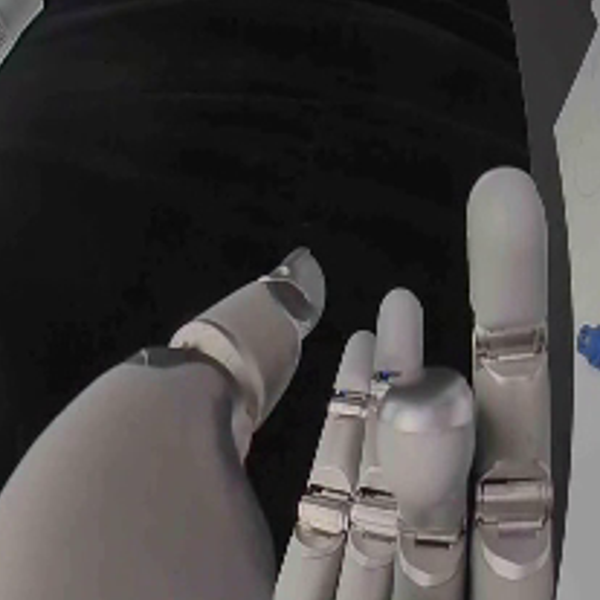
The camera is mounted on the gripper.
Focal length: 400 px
Question: Distance of pixel [343, 50] from the lens?
Answer: 0.803 m

Question: Range to pixel [349, 242]?
Answer: 0.619 m

Question: Is pixel [456, 233] less than 0.3 m from the camera? Return a boolean.
Answer: false

Question: Compared with pixel [134, 337], is pixel [456, 59] farther from the camera? Return a boolean.
Answer: true

Question: Please give distance of pixel [456, 233] from pixel [134, 337].
Answer: 0.522 m

Question: Estimate how far from the lens pixel [410, 259] is.
Answer: 0.596 m

Question: If I'm looking through this camera, how far away is pixel [15, 447]?
Answer: 0.544 m

